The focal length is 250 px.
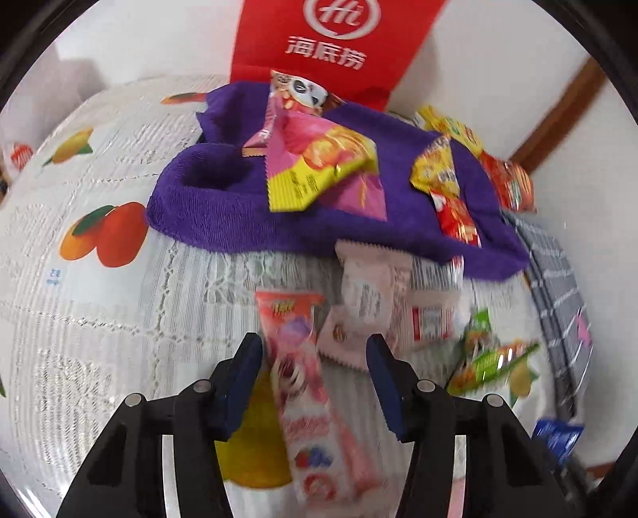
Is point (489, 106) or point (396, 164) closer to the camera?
point (396, 164)

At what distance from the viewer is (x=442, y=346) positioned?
0.510 feet

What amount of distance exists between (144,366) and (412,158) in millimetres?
331

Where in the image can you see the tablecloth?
(100, 339)

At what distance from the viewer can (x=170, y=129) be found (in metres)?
0.185

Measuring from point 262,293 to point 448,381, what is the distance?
0.137 m

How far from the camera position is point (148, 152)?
0.163 metres

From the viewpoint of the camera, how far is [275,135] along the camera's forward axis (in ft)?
0.413

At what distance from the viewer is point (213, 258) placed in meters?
0.138

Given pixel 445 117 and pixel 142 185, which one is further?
pixel 445 117

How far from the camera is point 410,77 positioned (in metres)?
0.312

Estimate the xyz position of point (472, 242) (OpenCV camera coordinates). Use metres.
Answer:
(0.152, -0.033, 0.199)

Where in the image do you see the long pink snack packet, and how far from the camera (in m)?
[307, 383], 0.104 m

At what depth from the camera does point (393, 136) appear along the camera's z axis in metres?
0.266

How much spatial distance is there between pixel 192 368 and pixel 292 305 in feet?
0.207

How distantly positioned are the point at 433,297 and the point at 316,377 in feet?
0.322

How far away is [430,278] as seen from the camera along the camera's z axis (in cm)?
15.6

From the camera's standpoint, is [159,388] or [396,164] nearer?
[159,388]

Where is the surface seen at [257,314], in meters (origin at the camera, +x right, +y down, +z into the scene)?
(-0.031, 0.021, 0.131)
